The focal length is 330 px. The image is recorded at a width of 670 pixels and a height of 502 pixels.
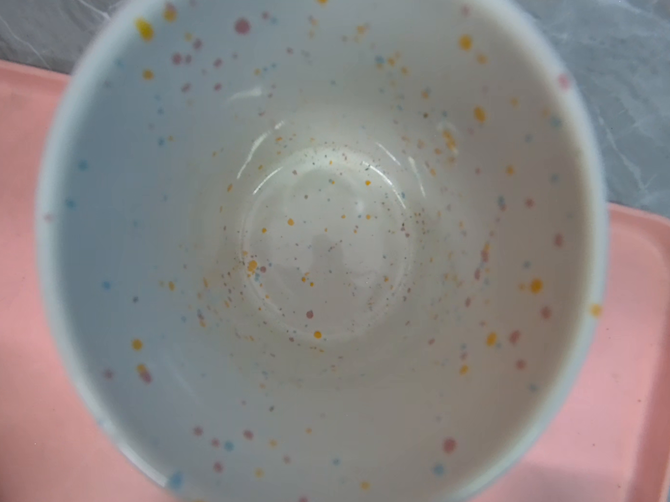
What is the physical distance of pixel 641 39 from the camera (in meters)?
0.165

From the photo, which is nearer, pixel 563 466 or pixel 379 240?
pixel 379 240

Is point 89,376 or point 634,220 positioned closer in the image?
point 89,376

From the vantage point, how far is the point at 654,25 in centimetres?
16.5

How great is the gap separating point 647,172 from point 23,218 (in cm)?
30.6

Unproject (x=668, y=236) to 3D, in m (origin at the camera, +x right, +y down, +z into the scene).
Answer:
(0.159, -0.006, 0.157)

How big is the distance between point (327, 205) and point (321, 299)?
0.037 metres

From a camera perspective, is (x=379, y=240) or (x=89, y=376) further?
(x=379, y=240)

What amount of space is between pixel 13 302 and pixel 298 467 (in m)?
0.171

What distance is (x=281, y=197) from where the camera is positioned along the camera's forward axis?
134 mm

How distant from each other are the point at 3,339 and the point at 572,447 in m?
0.281

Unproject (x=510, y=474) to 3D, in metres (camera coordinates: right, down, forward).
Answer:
(0.087, 0.105, 0.163)

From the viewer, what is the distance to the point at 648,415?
0.163 meters

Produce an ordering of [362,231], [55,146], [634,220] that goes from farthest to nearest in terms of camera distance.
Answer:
[634,220] > [362,231] > [55,146]

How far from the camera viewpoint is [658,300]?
0.164 metres

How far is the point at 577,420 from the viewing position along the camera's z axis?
0.537 ft

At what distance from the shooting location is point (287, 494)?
0.055 meters

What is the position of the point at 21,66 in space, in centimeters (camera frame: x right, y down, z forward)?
(-14.0, -7.7, 14.4)

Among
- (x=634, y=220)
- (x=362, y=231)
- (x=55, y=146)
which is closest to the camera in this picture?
(x=55, y=146)

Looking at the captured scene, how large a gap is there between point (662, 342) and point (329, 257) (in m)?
0.172

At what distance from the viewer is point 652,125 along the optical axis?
0.545 feet

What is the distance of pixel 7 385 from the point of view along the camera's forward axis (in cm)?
15.2

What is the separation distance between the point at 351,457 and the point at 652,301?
185 millimetres
